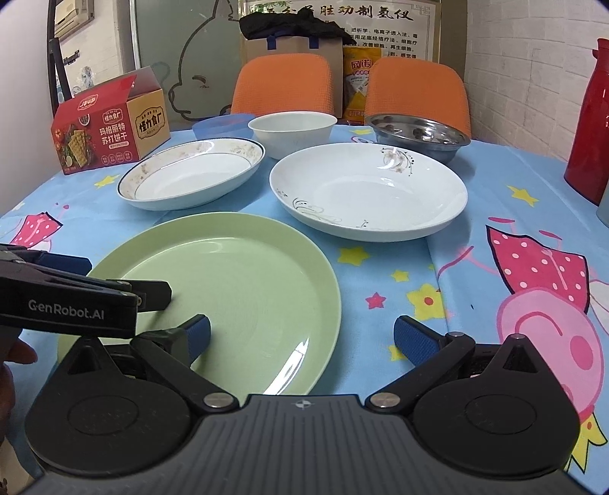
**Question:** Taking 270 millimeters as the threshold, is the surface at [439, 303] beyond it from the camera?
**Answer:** no

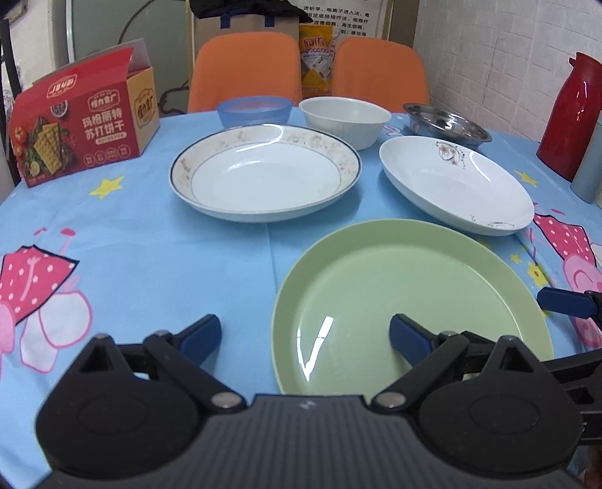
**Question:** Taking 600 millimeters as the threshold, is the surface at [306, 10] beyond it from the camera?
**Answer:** yes

